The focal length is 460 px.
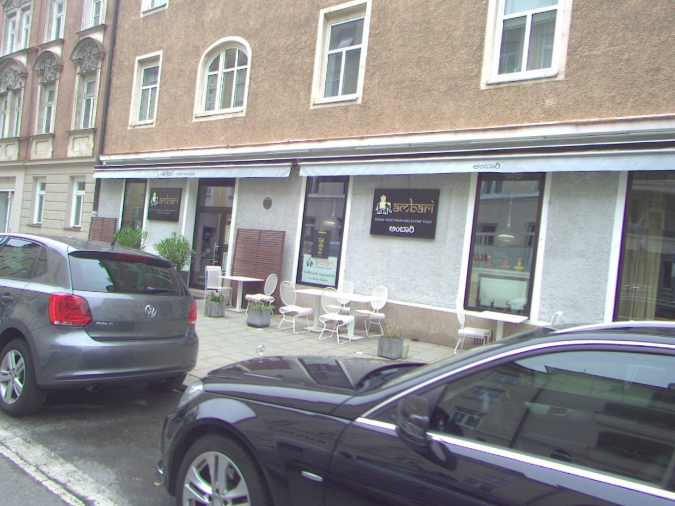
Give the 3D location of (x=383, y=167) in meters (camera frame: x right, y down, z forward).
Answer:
(0.90, -1.61, 9.03)

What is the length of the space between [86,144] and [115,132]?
172cm

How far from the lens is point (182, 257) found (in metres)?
10.2

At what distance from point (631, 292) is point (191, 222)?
10.3 meters

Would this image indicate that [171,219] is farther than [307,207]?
Yes

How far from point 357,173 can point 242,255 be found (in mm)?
3672

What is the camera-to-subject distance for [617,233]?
7209mm

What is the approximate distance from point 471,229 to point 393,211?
159 cm

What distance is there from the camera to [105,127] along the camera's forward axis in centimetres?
1482

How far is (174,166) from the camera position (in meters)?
12.5

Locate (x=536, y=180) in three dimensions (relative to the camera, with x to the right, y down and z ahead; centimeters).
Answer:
(349, -122, 820)

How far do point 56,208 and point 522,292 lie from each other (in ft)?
51.9

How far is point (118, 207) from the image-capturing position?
14.2 m

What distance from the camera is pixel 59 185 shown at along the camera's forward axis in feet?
53.2

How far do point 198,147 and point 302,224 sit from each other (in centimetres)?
417

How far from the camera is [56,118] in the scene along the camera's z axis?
16.7m

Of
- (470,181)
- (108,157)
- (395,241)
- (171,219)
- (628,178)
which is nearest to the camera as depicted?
(628,178)

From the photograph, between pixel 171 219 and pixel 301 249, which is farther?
pixel 171 219

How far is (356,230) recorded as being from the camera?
962 centimetres

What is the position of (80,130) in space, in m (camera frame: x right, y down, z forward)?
(-8.90, -4.08, 15.55)

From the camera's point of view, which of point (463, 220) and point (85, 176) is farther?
point (85, 176)

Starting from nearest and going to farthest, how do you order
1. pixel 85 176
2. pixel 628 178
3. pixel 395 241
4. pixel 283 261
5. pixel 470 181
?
pixel 628 178
pixel 470 181
pixel 395 241
pixel 283 261
pixel 85 176

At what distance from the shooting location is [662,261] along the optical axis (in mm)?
7445
